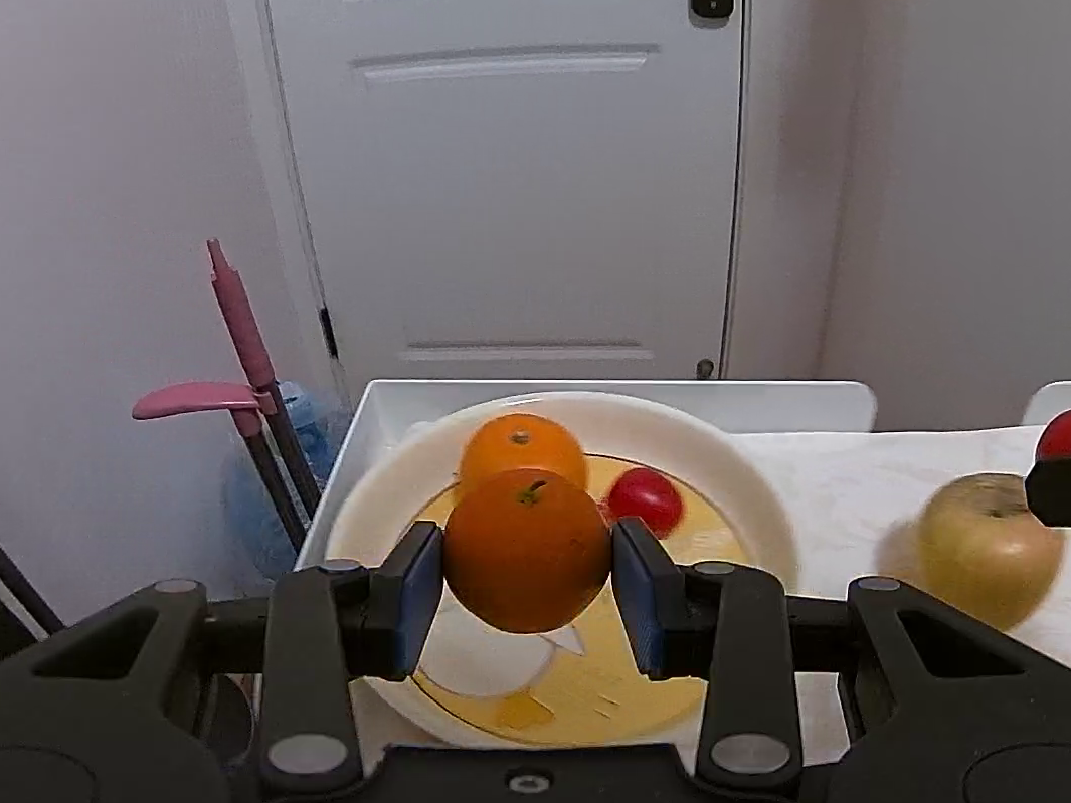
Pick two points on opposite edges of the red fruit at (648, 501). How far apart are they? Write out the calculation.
True size ≈ 3.5 cm
Opposite edges: (612, 486), (682, 515)
Size in the image = √((682 − 612)² + (515 − 486)²) = 76 px
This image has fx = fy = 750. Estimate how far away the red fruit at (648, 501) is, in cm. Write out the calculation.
Distance from the camera = focal length × true size / size in the image = 750 × 3.5 / 76 = 34.5 cm
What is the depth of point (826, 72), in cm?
108.5
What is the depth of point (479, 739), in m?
0.234
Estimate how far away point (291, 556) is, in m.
0.905
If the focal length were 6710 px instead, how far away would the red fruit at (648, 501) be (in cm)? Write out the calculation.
Distance from the camera = focal length × true size / size in the image = 6710 × 3.5 / 76 = 309.0 cm
